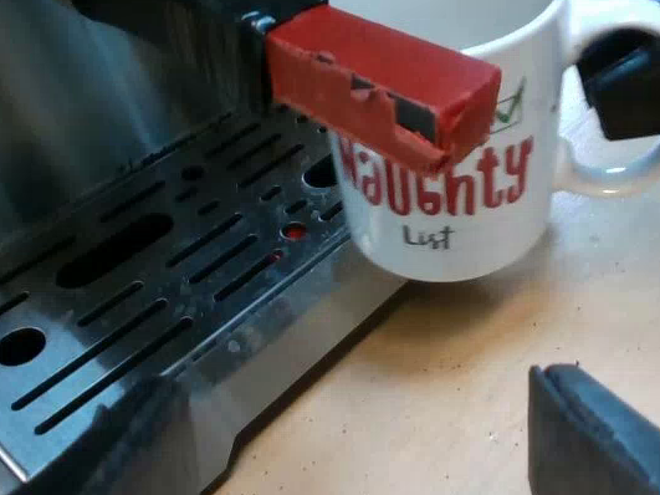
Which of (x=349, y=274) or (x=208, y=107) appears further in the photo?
(x=208, y=107)

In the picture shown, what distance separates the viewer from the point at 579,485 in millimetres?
97

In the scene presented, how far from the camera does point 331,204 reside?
0.335 meters

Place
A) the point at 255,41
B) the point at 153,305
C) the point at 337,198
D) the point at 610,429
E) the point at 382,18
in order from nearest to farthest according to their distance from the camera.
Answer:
the point at 610,429
the point at 255,41
the point at 382,18
the point at 153,305
the point at 337,198

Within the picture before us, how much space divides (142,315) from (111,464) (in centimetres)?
21.3

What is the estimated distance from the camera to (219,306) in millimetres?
295

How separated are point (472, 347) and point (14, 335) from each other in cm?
19.3

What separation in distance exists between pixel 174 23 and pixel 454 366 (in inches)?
8.34

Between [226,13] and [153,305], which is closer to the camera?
[226,13]

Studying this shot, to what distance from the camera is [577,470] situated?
0.097 m

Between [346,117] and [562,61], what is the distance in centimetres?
11.8

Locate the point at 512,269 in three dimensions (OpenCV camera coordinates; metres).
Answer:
(0.091, 0.011, 0.375)

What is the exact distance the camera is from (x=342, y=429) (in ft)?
1.031

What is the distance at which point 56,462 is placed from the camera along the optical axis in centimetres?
9.0

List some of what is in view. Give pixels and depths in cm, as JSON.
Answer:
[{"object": "white mug", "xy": [455, 180], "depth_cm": 25.0}, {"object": "handle", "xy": [629, 168], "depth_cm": 29.1}, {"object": "light wooden table", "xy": [530, 330], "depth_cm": 34.5}]

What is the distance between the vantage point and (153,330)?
289 millimetres

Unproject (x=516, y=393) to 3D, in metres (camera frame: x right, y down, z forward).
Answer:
(0.079, 0.062, 0.320)

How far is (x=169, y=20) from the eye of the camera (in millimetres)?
174
